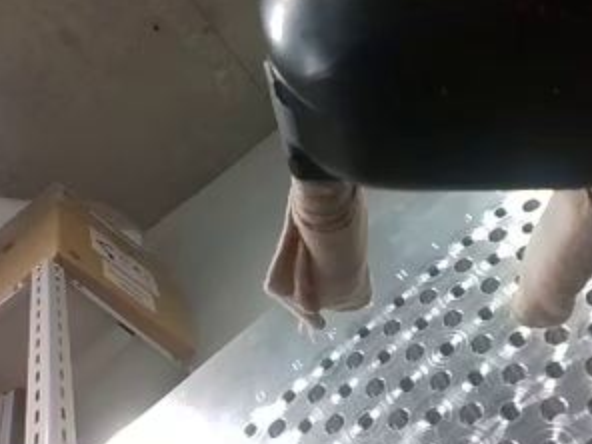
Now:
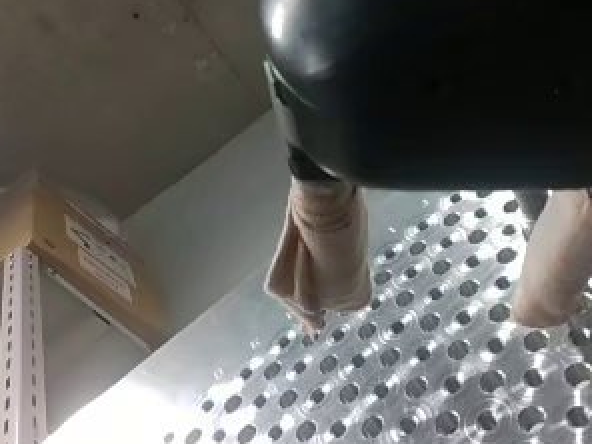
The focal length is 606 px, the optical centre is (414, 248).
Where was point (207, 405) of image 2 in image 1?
[249, 429]
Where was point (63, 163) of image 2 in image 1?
[86, 174]
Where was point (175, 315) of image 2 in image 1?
[198, 324]
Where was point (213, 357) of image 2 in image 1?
[253, 378]
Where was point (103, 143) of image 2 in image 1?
[125, 154]
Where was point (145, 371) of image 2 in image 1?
[182, 392]
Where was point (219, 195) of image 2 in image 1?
[239, 204]
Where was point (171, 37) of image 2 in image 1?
[190, 48]
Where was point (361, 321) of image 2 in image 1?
[406, 341]
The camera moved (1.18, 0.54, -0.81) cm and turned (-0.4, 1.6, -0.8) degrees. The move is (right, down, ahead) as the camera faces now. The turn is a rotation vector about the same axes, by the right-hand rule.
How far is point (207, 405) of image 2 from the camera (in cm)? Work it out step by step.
In image 1: (249, 429)
Lens distortion: small
Corrected for the turn = (249, 429) rotated by (0.4, -1.6, 0.8) degrees = (229, 423)
Parallax in x = 229 - 207 = 22 px
Pixels from centre = 229 - 414 = -185 px
Depth = (focal length × move right - pixels from centre × move ahead) / parallax = (606 × 1.18 - (-185) × (-0.81)) / 22 = (715.08 - 149.85) / 22 = 565.23 / 22 = 25.7 cm
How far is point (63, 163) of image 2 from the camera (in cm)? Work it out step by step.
In image 1: (86, 174)
Lens distortion: small
Corrected for the turn = (86, 174) rotated by (0.4, -1.6, 0.8) degrees = (65, 164)
Parallax in x = 65 - 63 = 2 px, too small to triangulate
Depth by eye ≈ 206.5 cm
